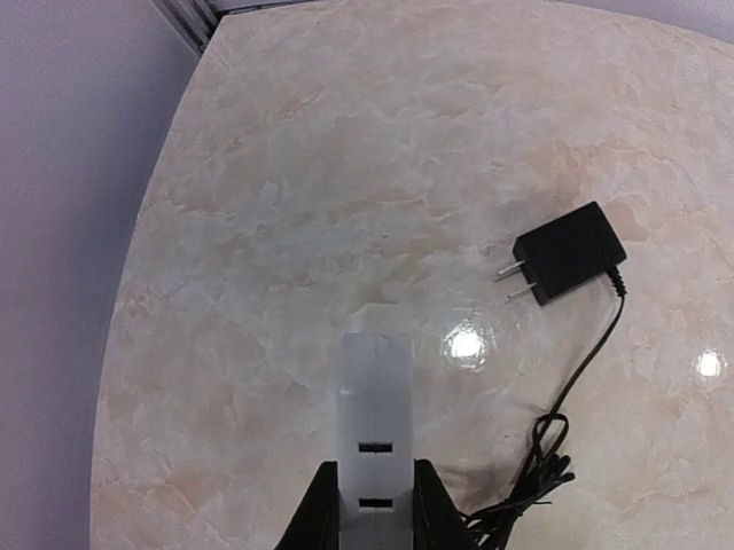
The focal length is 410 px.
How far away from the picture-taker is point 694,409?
165 millimetres

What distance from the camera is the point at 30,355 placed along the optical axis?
0.23 meters

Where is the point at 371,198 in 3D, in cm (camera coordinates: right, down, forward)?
(0.2, -4.6, 23.8)

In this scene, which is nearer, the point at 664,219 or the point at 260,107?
the point at 664,219

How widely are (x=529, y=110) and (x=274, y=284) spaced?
19.3 centimetres

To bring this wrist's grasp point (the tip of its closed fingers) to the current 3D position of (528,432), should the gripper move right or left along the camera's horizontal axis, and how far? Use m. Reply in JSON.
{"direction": "right", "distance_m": 0.081}

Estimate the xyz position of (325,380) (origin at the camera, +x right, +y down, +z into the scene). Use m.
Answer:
(-0.024, 0.058, 0.217)

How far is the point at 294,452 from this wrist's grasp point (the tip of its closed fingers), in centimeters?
13.4

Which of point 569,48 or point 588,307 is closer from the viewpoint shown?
point 588,307

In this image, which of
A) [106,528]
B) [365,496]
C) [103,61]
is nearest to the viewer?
[365,496]

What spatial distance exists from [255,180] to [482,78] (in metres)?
0.17

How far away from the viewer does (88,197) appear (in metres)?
0.28

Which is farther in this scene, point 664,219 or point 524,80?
point 524,80

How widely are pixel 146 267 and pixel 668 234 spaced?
34.6 centimetres

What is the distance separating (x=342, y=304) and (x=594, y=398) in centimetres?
14.7

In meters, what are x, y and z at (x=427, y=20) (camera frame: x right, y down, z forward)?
(0.045, -0.196, 0.266)

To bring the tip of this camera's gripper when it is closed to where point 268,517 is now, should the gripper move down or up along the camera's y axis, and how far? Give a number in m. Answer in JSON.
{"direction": "down", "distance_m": 0.091}

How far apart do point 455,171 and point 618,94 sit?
0.13 m

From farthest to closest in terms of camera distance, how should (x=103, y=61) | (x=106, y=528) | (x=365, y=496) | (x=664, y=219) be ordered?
(x=103, y=61), (x=106, y=528), (x=664, y=219), (x=365, y=496)

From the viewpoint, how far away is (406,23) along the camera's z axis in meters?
0.27

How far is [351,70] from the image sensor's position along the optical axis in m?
0.27

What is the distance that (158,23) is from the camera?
30.8cm

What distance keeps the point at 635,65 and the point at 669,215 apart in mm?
119

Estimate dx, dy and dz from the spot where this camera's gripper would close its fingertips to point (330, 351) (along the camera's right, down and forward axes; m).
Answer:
(-0.022, -0.009, 0.126)

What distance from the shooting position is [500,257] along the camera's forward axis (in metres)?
0.21

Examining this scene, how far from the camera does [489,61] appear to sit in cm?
24.5

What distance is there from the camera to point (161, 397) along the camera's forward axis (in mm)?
239
